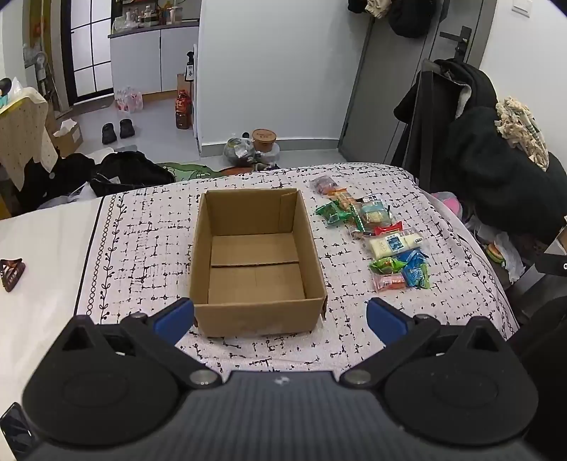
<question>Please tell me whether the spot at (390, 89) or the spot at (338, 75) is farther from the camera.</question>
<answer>spot at (338, 75)</answer>
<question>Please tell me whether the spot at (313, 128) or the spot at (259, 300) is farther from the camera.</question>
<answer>spot at (313, 128)</answer>
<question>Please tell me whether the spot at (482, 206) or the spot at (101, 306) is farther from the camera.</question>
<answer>spot at (482, 206)</answer>
